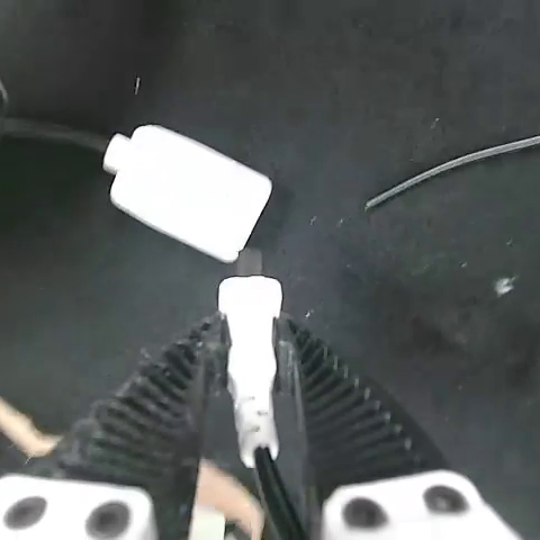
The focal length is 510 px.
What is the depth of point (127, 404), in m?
0.096
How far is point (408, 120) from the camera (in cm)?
18.7
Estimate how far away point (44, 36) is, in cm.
17.5
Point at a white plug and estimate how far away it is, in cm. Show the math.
Pixel: (186, 190)
Edge pixels: (107, 151), (254, 224)
Size in the image = √((254 - 107)² + (224 - 151)²) = 164 px
Physical size ≈ 5.7 cm
Depth = focal length × physical size / size in the image = 510 × 5.7 / 164 = 17.7 cm
